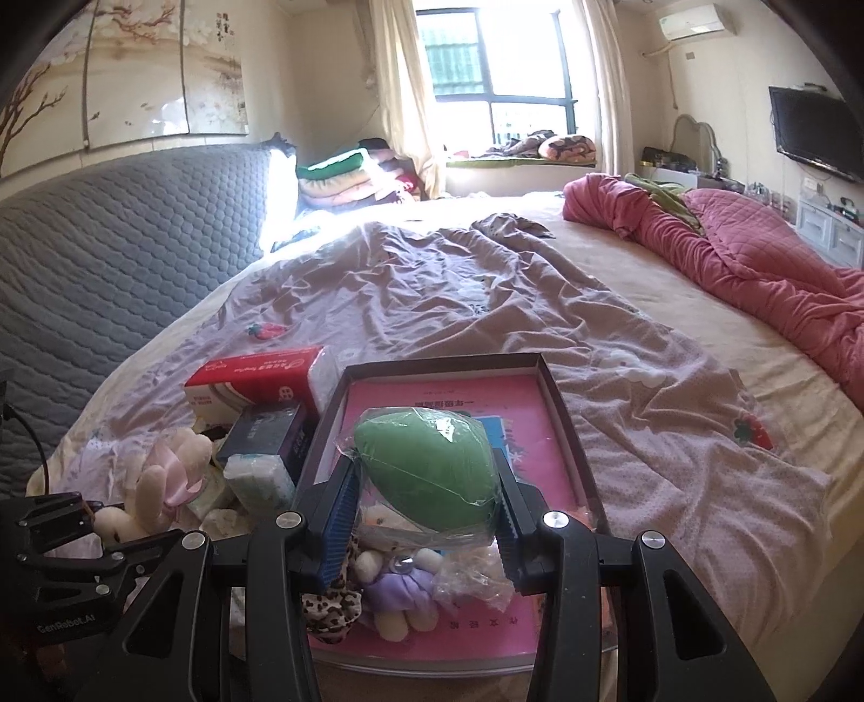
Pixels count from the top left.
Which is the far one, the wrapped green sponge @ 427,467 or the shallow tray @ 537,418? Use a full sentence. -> Seen from the camera, of the wrapped green sponge @ 427,467 and the shallow tray @ 537,418 the further one is the shallow tray.
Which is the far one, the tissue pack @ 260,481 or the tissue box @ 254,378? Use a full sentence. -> Seen from the camera, of the tissue pack @ 260,481 and the tissue box @ 254,378 the further one is the tissue box.
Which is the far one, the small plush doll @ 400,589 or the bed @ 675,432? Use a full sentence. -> Seen from the camera, of the small plush doll @ 400,589 and the bed @ 675,432 the further one is the bed.
